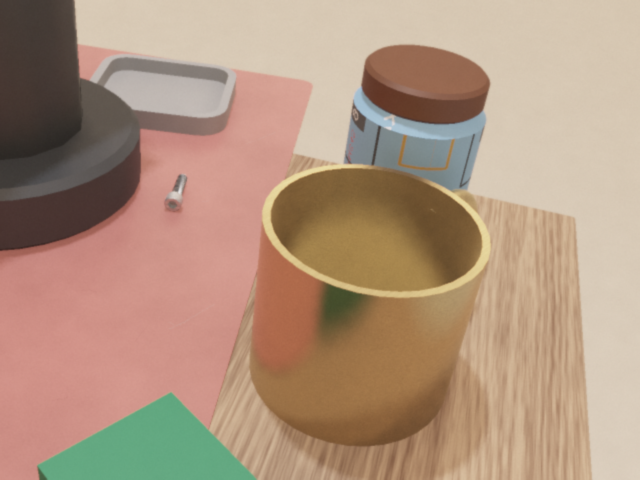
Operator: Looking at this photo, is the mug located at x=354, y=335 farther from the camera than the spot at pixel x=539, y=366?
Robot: no
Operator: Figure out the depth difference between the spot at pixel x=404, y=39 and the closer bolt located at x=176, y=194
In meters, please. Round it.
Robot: about 2.79 m
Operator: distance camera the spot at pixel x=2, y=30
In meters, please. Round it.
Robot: about 0.33 m
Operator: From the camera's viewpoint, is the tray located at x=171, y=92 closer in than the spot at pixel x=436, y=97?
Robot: no
